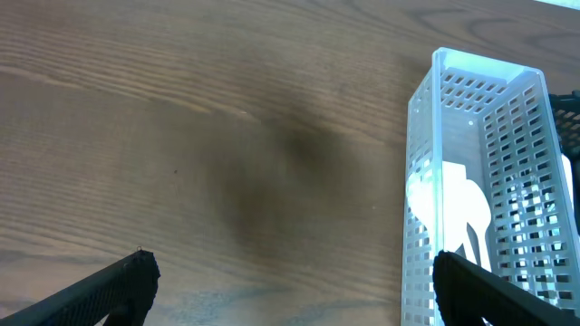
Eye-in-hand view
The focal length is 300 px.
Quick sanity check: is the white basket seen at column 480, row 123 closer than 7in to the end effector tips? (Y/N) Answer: N
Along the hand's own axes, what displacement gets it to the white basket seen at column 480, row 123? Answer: right by 10.0in, down by 2.1in, forward by 12.1in
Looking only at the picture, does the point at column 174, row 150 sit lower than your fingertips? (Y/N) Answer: N
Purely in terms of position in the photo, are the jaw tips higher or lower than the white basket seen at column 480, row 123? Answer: lower
